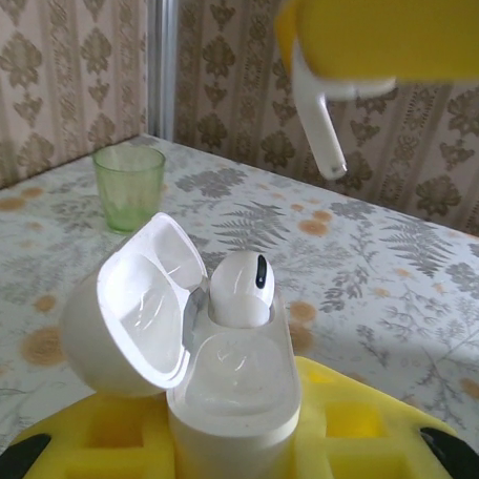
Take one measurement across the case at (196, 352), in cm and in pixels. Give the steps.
Actual size ≈ 3.8 cm
Edges: (107, 260), (287, 447)
Size in the image = √((287 - 107)² + (447 - 260)²) = 260 px
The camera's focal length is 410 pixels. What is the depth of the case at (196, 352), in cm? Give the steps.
Depth = focal length · actual size / size in the image = 410 · 3.8 / 260 = 6.0 cm
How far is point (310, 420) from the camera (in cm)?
6.2
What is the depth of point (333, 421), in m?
0.07
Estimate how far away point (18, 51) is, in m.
0.55
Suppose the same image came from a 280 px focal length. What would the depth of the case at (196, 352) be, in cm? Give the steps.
Depth = focal length · actual size / size in the image = 280 · 3.8 / 260 = 4.1 cm
